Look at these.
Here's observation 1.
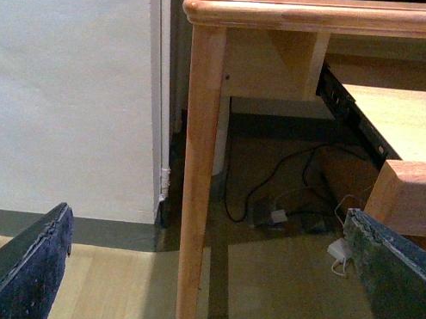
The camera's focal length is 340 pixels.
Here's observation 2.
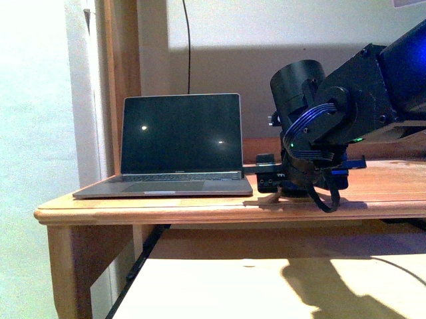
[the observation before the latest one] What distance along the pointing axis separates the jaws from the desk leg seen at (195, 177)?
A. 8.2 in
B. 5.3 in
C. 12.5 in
C. 12.5 in
